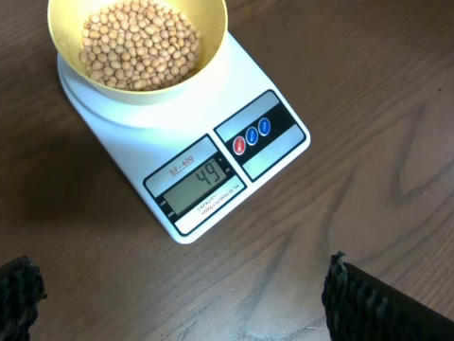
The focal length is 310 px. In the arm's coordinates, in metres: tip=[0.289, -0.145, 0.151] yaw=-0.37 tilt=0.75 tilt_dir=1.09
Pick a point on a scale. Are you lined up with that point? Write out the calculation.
Scale: pixel (137, 134)
Going straight down, the gripper lands at: (165, 268)
Offset right in the image ≈ -0.026 m
Offset up in the image ≈ 0.101 m
Image right, in the arm's axes = (cos(yaw), sin(yaw)) = (cos(-0.37), sin(-0.37)) = (0.932, -0.362)
Image up, in the arm's axes = (-sin(yaw), cos(yaw)) = (0.362, 0.932)
Move = offset right × image right + offset up × image up = -0.026 × (0.932, -0.362) + 0.101 × (0.362, 0.932) = (0.012, 0.104) m
New position = tip + move = (0.289, -0.145) + (0.012, 0.104) = (0.301, -0.041) m
Distance to move = √(0.012² + 0.104²) = 0.105 m
Lined up (within 0.02 m)? 0.105 ≥ 0.02, so no
